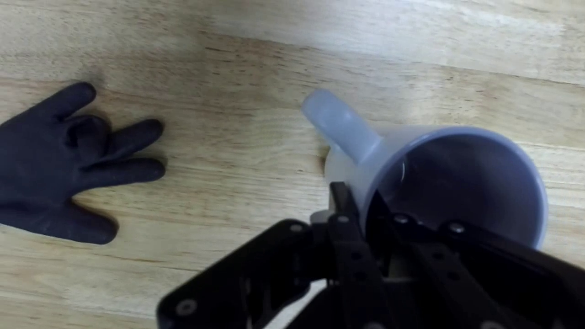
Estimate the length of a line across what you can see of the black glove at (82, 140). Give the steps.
Actual span ~ 13.1 cm
Opposite edges: (82, 82), (82, 241)
Span in pixels = 241 - 82 = 159 px
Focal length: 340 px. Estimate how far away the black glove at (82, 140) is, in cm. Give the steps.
Distance from the camera = focal length * actual span / span in pixels = 340 * 13.1 / 159 = 28.0 cm
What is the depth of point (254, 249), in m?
0.108
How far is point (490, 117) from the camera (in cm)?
28.1
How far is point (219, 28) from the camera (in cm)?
27.0
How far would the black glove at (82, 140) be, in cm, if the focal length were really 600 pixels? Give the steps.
Distance from the camera = focal length * actual span / span in pixels = 600 * 13.1 / 159 = 49.4 cm
